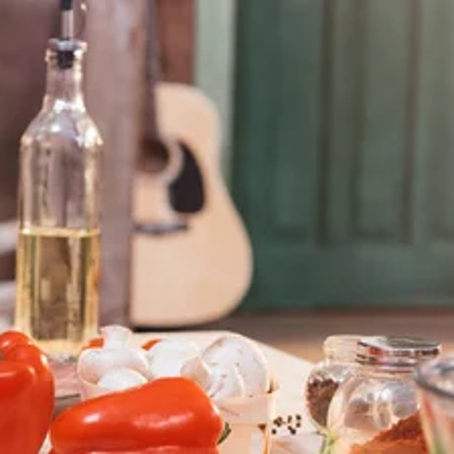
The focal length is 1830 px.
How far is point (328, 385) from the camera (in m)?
1.608
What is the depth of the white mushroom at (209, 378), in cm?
147.4
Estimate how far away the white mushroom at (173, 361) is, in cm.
150.0
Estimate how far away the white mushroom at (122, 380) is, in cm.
147.9
